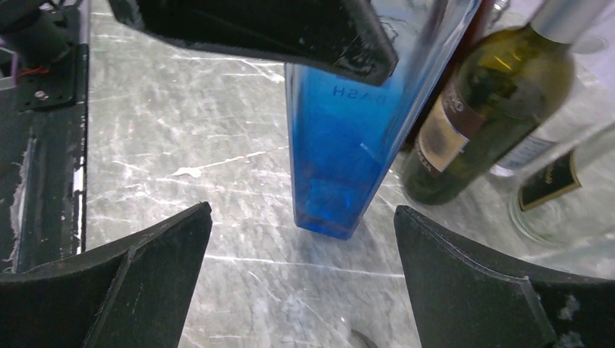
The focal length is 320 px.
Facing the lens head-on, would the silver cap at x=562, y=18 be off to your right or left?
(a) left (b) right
(a) left
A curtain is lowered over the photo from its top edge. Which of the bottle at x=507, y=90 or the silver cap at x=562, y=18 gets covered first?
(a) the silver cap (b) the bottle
(a) the silver cap
